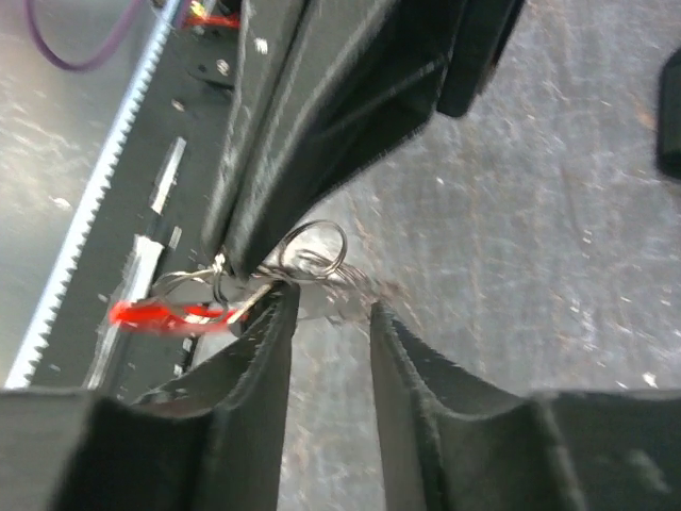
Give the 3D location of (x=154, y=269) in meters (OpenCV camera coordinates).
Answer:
(-0.153, 0.012, 0.377)

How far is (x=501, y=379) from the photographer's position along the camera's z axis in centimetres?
35.7

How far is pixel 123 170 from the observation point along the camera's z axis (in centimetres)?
39.8

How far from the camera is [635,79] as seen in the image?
428mm

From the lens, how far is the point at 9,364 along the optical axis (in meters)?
0.356

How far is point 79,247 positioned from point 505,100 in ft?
1.299

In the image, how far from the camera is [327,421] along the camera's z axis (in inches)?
13.72

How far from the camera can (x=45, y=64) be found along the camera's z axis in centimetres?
42.7

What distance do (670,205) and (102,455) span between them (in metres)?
0.474

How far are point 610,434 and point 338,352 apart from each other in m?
0.337

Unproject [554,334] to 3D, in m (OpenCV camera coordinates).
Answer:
(0.170, 0.063, 0.366)

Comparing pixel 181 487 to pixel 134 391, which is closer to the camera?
pixel 181 487

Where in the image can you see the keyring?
(312,250)

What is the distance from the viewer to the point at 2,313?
1.201ft

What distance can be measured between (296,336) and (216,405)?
0.301 metres

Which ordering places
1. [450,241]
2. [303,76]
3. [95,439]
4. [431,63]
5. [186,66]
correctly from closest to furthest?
[95,439] < [303,76] < [431,63] < [450,241] < [186,66]

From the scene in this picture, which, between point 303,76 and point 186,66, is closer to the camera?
point 303,76

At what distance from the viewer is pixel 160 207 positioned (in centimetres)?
39.0
